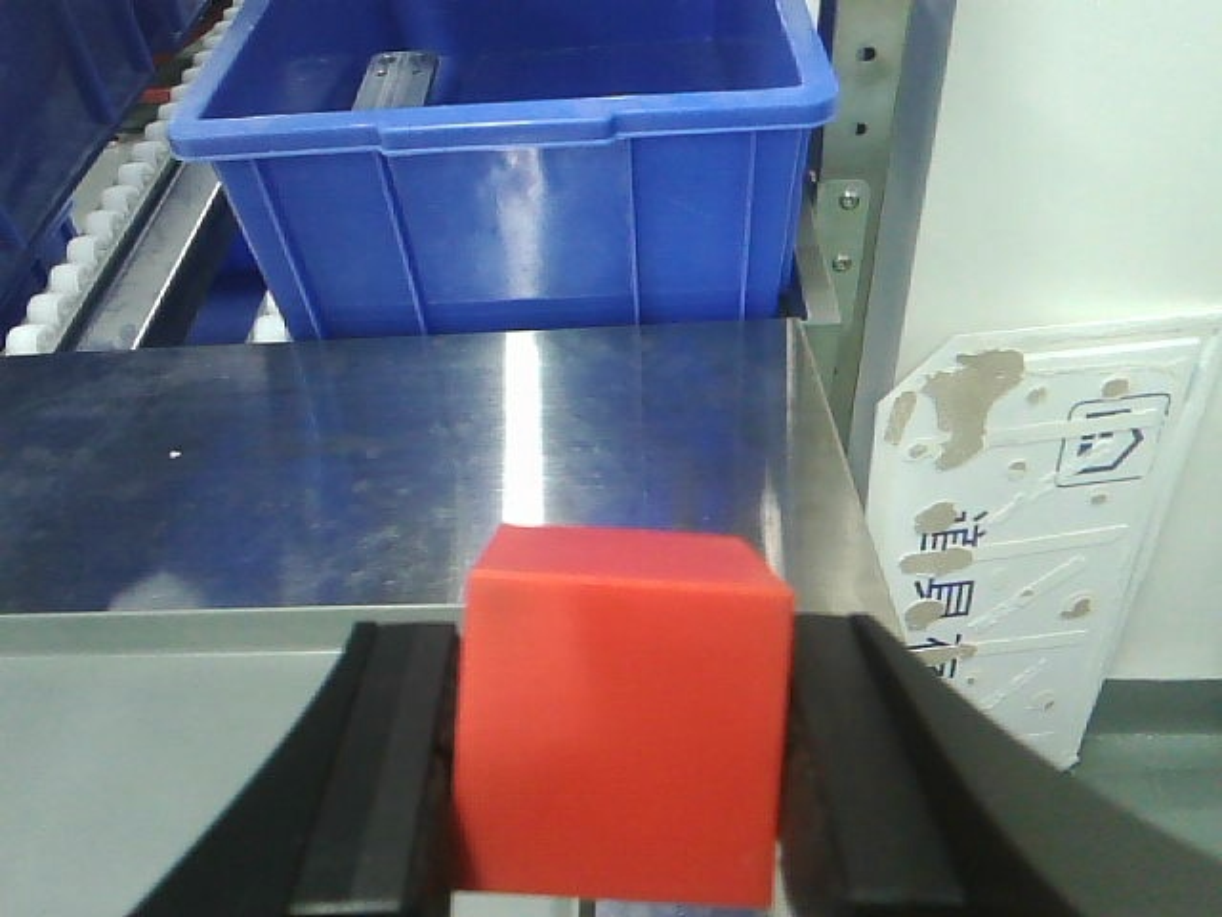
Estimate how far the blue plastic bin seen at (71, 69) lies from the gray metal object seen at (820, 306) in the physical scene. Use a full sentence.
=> The Euclidean distance from the gray metal object seen at (820, 306) to the blue plastic bin seen at (71, 69) measures 67.5 cm.
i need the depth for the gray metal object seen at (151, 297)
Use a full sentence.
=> The gray metal object seen at (151, 297) has a depth from the camera of 65.0 cm.
